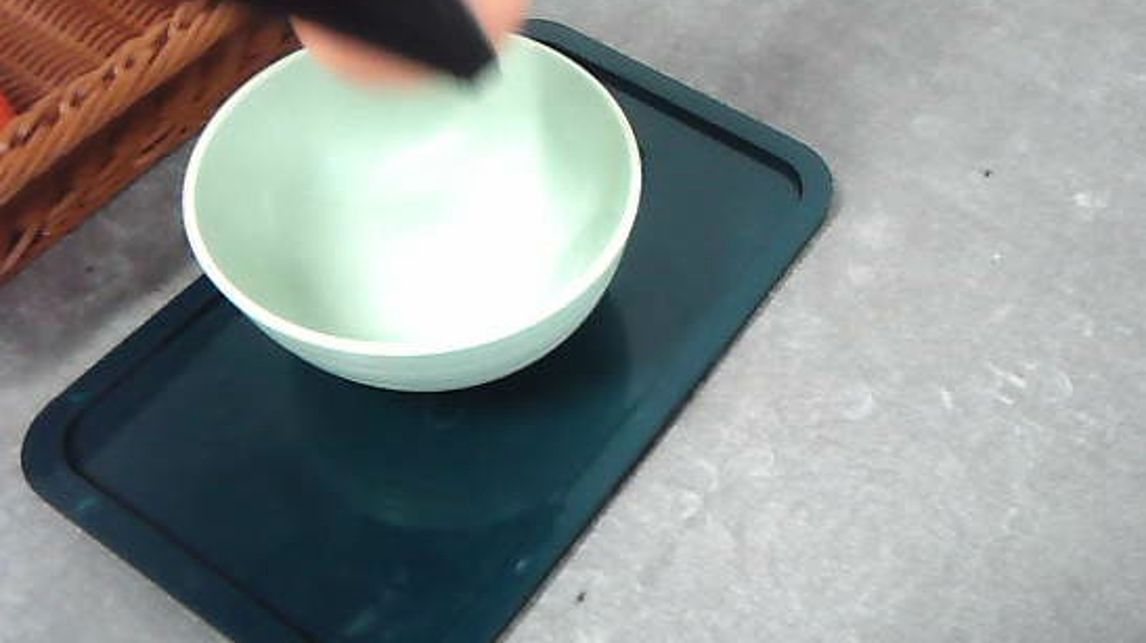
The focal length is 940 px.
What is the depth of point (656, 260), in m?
0.349
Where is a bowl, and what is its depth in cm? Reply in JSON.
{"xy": [420, 237], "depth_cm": 33.6}
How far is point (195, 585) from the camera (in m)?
0.279
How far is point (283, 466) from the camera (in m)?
0.303
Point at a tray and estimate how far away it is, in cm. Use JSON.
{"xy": [365, 533], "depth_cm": 29.3}
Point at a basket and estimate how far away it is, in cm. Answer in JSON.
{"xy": [114, 72], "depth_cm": 29.0}
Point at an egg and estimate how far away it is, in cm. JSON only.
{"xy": [499, 9], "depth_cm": 20.0}
